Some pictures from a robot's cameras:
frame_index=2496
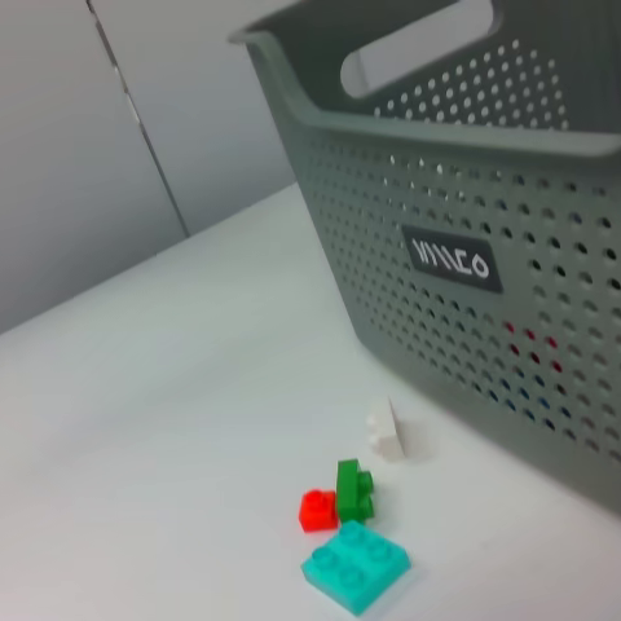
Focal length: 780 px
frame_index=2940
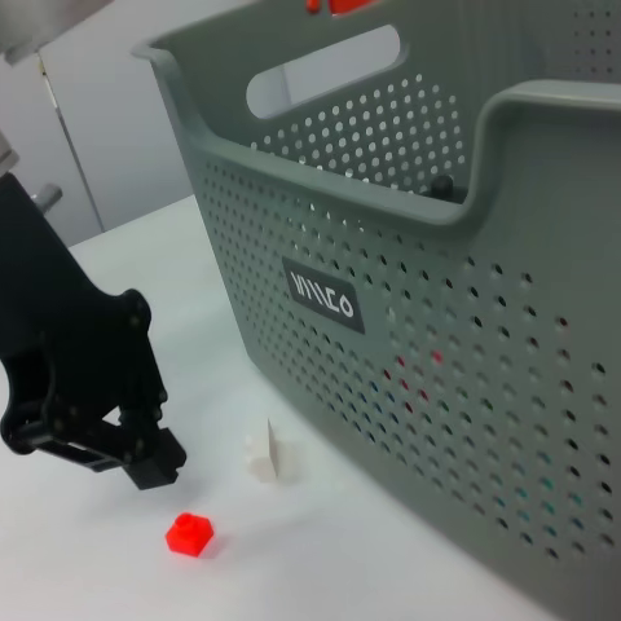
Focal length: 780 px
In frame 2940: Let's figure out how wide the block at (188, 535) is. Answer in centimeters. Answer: That'd be about 1.8 centimeters.
